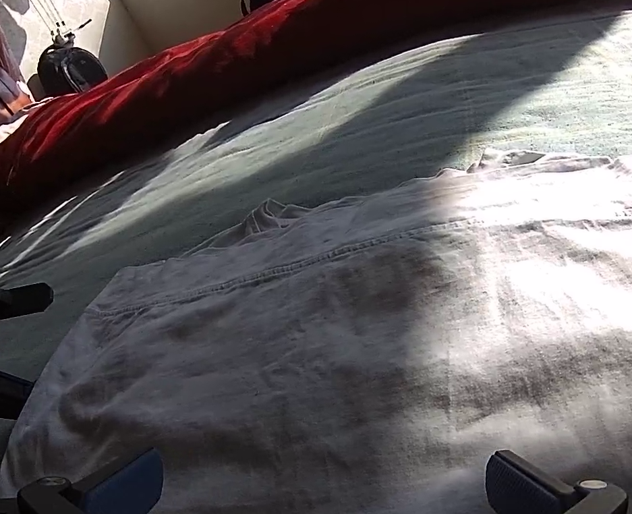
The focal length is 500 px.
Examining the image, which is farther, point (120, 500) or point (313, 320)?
point (313, 320)

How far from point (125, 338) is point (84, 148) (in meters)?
0.799

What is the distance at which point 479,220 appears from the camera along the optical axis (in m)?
0.251

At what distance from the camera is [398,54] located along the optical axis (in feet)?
2.180

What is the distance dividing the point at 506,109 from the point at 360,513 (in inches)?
13.21

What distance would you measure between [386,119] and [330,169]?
3.66 inches

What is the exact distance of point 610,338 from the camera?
0.571 feet

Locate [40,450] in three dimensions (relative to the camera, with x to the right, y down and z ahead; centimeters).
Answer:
(-18.1, 11.8, 27.6)

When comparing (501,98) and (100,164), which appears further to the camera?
(100,164)

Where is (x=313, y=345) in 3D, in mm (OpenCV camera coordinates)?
(-1, 42, 240)

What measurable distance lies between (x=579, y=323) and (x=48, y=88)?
7.155 feet

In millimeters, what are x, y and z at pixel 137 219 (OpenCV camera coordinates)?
(-209, -48, 568)

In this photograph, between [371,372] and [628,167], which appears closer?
[371,372]

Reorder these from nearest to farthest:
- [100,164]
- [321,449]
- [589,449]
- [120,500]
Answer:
[120,500]
[589,449]
[321,449]
[100,164]

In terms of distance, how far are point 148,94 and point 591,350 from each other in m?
0.909

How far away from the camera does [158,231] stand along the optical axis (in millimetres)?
491

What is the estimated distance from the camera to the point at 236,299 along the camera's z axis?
299mm

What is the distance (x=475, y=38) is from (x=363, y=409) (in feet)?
1.823

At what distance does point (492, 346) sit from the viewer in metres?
0.196

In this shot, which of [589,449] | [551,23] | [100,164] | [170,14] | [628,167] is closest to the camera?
[589,449]

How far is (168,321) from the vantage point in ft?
1.019

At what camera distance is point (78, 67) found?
186.9 cm

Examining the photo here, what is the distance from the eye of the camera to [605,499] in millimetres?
72
